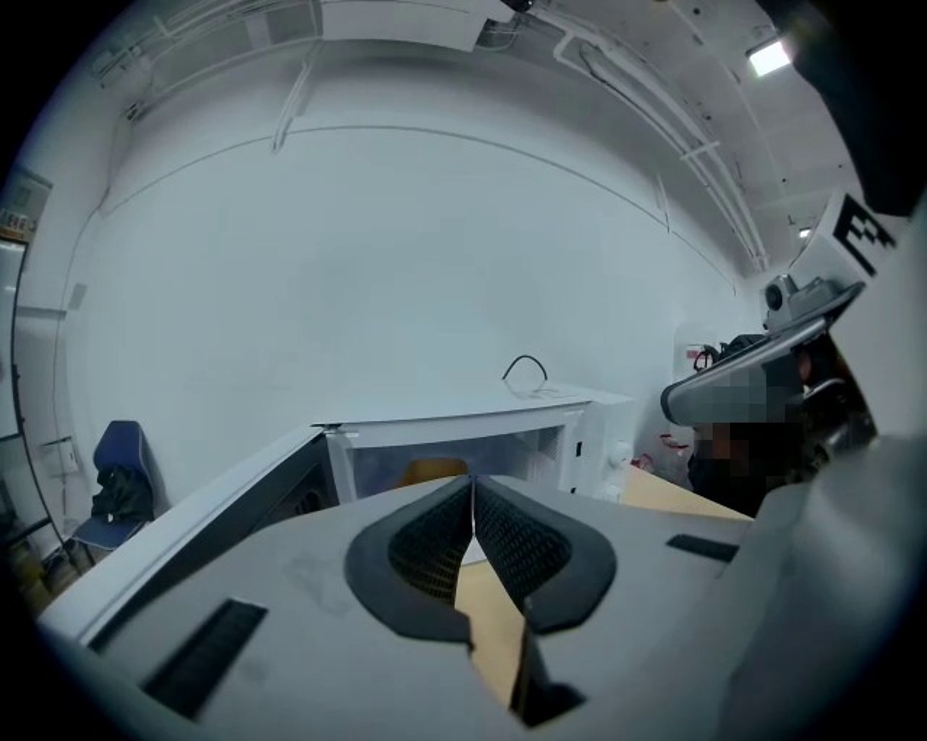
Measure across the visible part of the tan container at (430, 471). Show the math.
Actual span ≈ 12.1 cm
Edge pixels: (403, 474), (464, 461)
Apparent span = √((464 - 403)² + (474 - 461)²) = 62 px
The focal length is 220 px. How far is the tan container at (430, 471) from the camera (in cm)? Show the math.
Depth = focal length · actual span / apparent span = 220 · 12.1 / 62 = 42.9 cm
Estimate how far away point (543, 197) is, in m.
0.857
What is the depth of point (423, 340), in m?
0.746
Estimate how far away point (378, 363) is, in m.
0.705
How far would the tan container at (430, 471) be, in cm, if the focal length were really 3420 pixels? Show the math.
Depth = focal length · actual span / apparent span = 3420 · 12.1 / 62 = 667.5 cm
